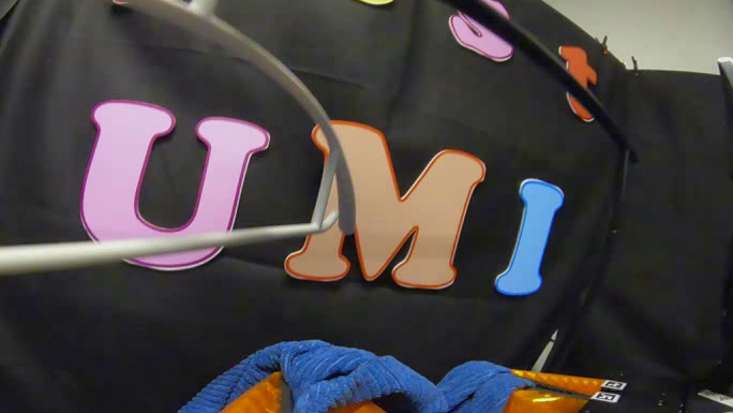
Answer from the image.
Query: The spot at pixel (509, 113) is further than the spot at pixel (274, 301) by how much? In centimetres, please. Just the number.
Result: 15.5
